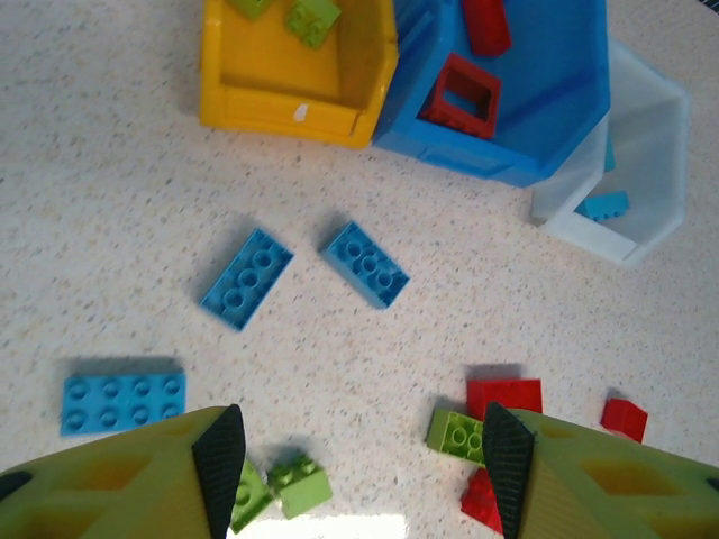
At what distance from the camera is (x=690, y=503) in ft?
0.184

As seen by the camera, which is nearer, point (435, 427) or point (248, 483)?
point (248, 483)

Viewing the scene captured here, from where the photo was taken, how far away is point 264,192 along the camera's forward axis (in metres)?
0.319

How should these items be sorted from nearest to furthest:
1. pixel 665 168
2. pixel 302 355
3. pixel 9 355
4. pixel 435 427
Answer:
1. pixel 9 355
2. pixel 302 355
3. pixel 435 427
4. pixel 665 168

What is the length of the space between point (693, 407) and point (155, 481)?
1.991 feet

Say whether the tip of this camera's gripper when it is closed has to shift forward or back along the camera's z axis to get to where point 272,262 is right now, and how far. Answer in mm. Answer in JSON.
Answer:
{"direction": "forward", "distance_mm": 200}

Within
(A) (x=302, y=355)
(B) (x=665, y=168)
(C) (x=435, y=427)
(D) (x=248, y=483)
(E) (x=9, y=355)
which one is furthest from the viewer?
(B) (x=665, y=168)

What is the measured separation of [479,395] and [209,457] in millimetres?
312

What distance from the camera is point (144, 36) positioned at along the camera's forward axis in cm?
29.9

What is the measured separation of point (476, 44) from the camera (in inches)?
16.30

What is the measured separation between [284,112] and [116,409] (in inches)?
8.25

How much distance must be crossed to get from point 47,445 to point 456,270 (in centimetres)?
31.1

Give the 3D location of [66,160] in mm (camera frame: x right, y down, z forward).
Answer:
(-182, -68, 269)

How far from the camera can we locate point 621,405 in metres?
0.420

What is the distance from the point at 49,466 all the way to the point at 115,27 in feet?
1.055

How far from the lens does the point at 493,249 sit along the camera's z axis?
0.401 metres

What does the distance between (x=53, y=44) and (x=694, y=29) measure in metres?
0.768

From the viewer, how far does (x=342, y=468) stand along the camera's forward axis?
0.314 metres

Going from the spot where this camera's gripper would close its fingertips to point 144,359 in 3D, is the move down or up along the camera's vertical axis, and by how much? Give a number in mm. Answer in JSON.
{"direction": "down", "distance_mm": 23}

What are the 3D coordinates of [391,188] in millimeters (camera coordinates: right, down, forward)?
(27, -67, 365)

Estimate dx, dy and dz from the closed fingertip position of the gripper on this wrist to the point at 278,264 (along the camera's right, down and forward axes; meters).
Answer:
(-0.056, -0.037, 0.202)

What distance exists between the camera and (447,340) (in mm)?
367

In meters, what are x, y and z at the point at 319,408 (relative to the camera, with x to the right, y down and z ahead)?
(-0.029, 0.100, 0.314)

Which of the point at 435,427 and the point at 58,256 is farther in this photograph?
the point at 435,427

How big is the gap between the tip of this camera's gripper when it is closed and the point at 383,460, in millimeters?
260

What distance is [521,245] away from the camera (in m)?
0.417
